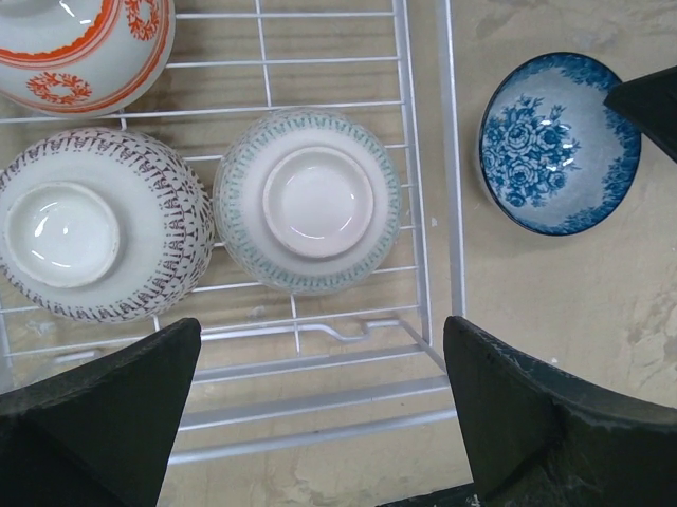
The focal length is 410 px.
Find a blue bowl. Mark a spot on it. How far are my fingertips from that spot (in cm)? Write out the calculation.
Where the fingertips would meet: pixel (320, 326), depth ≈ 14.8 cm
Blue bowl: pixel (557, 153), depth ≈ 31.3 cm
Forward = object depth − fingertip depth = 31.3 − 14.8 = 16.5 cm
Right of the fingertips ≈ 17.3 cm
Down from the fingertips ≈ -10.4 cm
Total distance = √(forward² + right² + down²) = √(16.5² + 17.3² + (-10.4)²) = 26.1 cm
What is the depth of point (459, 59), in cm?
30.5
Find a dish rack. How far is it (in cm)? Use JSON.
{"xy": [315, 338], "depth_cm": 31.6}
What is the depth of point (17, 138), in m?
0.265
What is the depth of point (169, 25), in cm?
22.4
